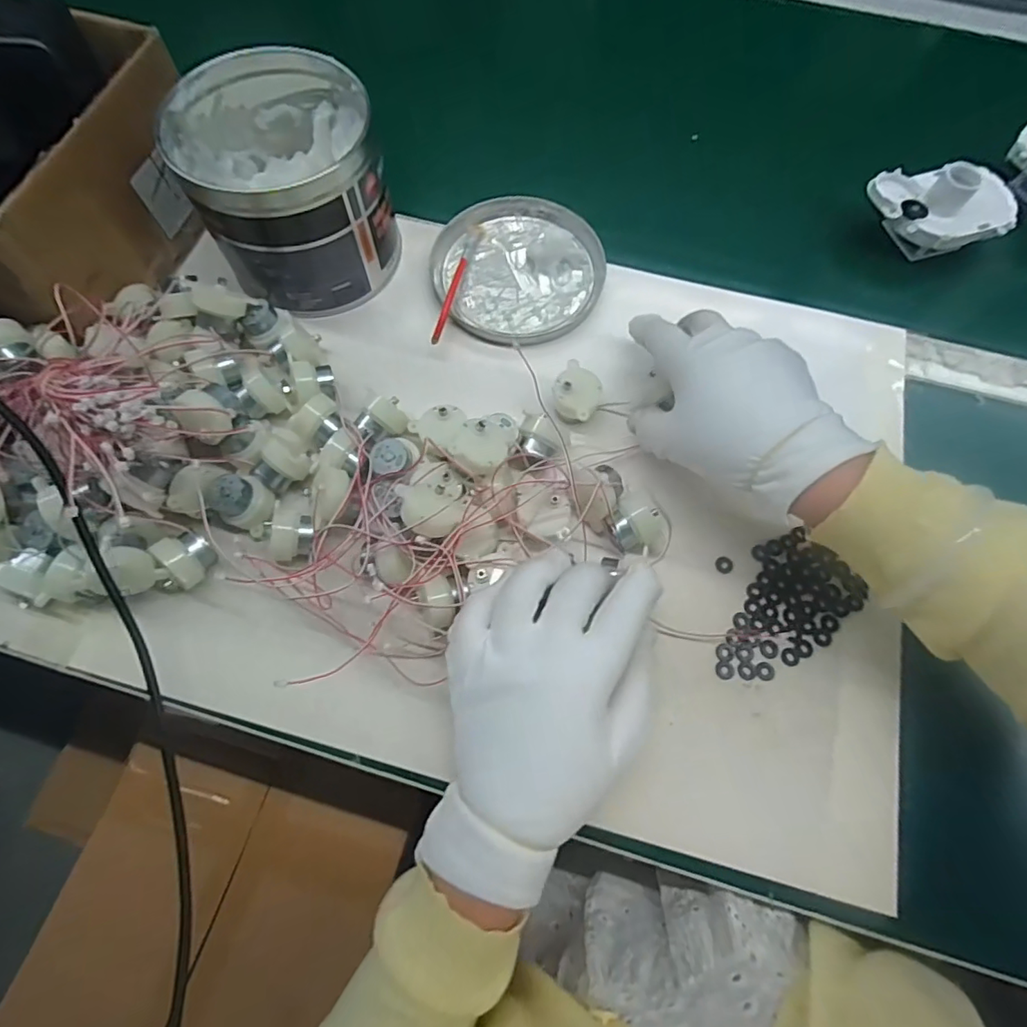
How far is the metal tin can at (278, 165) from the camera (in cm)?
37.5
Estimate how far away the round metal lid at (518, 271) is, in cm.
41.3
